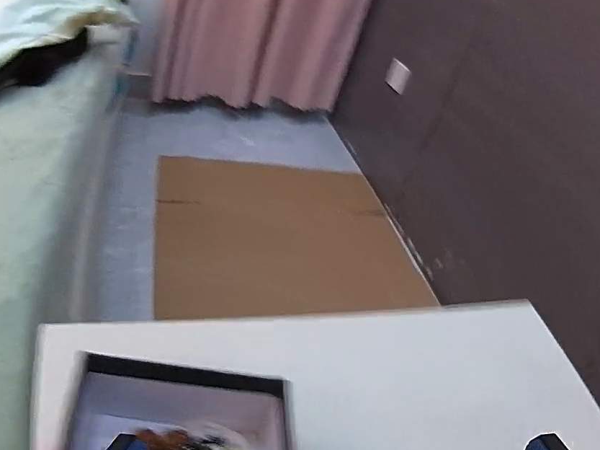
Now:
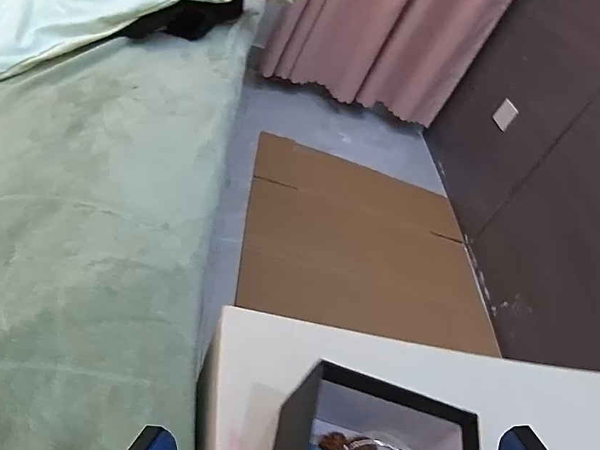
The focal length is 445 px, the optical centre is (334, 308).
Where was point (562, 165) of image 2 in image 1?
[462, 109]
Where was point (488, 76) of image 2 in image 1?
[376, 44]
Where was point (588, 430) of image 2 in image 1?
[505, 370]
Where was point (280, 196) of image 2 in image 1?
[186, 214]
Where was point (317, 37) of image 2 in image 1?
[197, 51]
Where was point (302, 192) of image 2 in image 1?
[208, 204]
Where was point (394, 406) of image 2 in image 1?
[185, 388]
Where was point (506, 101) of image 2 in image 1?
[395, 62]
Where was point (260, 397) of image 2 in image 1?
hidden
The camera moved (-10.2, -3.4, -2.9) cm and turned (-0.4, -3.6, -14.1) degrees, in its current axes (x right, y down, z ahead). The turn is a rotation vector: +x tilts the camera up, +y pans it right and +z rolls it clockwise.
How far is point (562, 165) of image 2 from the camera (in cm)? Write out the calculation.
Same point in image 1: (462, 109)
Lens distortion: too large to triangulate
Depth by eye ≈ 102.6 cm
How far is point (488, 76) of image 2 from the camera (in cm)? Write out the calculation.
Same point in image 1: (376, 44)
Lens distortion: too large to triangulate
Depth by eye ≈ 139.0 cm
